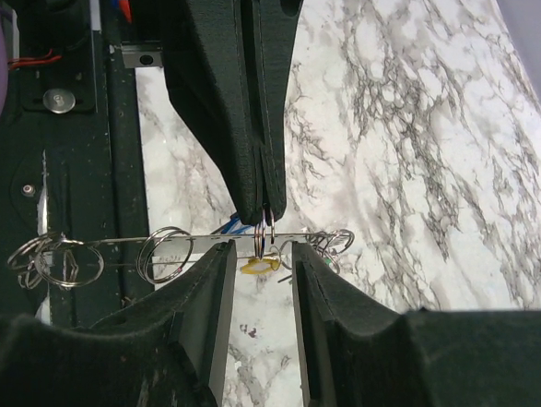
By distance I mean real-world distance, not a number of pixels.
Straight-line distance, point (499, 162) to point (38, 28): 655 mm.
The estimated depth of point (179, 386) from the camera is 73 mm.
Of the pair point (38, 28) and point (99, 8), the one farther out is point (99, 8).
Point (392, 336) sits 36 mm from the camera.
Comparing how far point (499, 162) and point (423, 236) are from the camera, the nearer is point (423, 236).
Point (99, 8) and point (179, 386) sit about 497 mm from each other.
